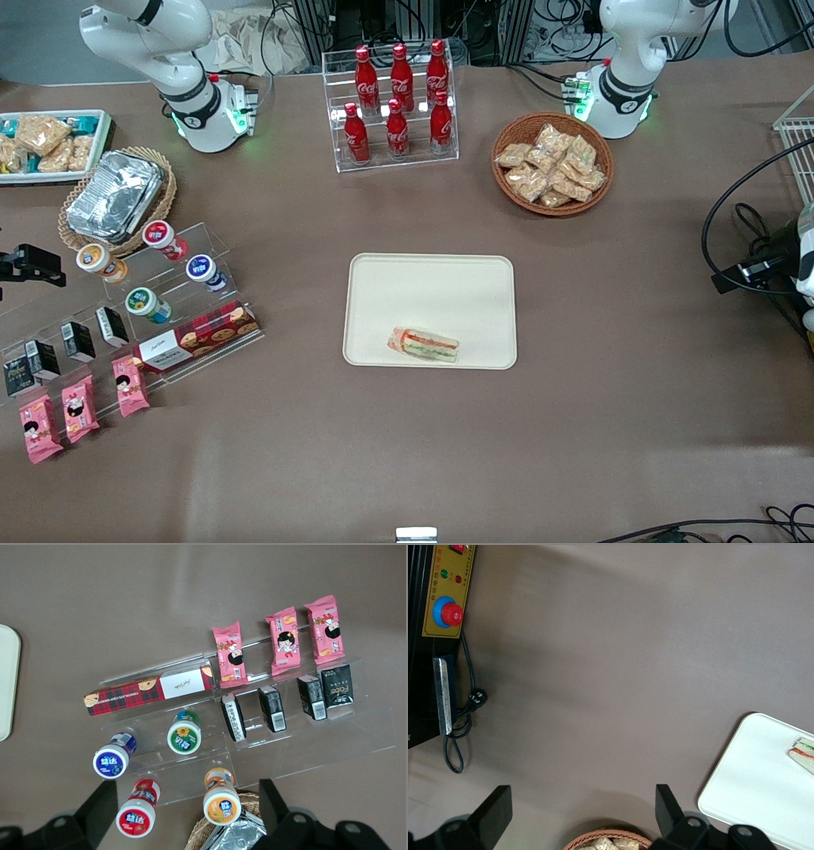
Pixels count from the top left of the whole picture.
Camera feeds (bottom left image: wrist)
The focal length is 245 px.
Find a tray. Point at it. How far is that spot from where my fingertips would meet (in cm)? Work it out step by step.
Where the fingertips would meet: at (190, 781), depth ≈ 15.5 cm
Tray: at (6, 681), depth ≈ 53.7 cm
Ahead = object depth − fingertip depth = 53.7 − 15.5 = 38.2 cm
Right of the fingertips ≈ -43.2 cm
Down from the fingertips ≈ -9.0 cm
Total distance = √(ahead² + right² + down²) = √(38.2² + (-43.2)² + (-9.0)²) = 58.4 cm
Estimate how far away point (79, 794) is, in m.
0.595
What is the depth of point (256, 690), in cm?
46.8
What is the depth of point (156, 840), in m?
0.624
